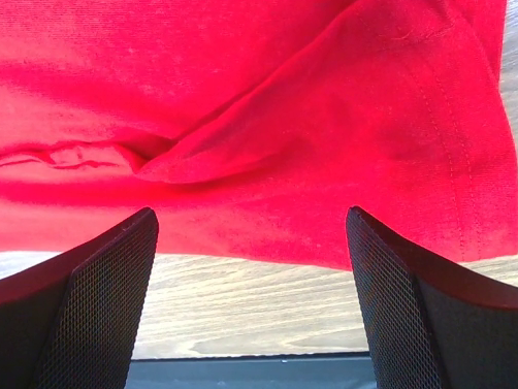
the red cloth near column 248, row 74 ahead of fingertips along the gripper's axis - 4 cm
